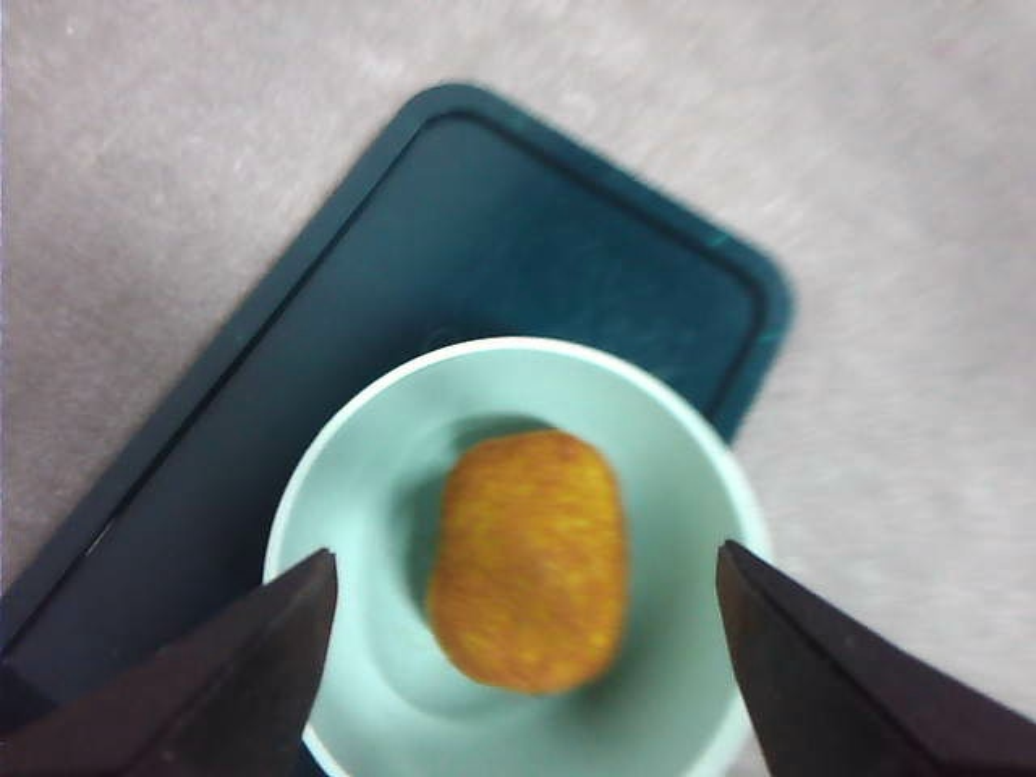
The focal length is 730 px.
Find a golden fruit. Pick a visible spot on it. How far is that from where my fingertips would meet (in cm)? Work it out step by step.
Where the fingertips would meet: pixel (535, 565), depth ≈ 12.3 cm
Golden fruit: pixel (528, 559), depth ≈ 18.9 cm
Forward = object depth − fingertip depth = 18.9 − 12.3 = 6.6 cm
Right of the fingertips ≈ -0.1 cm
Down from the fingertips ≈ 1.4 cm
Straight-line distance = √(forward² + right² + down²) = √(6.6² + (-0.1)² + 1.4²) = 6.7 cm
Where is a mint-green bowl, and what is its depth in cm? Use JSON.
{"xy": [350, 534], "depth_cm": 21.1}
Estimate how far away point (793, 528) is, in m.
0.249
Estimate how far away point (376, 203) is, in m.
0.266
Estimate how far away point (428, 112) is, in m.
0.279
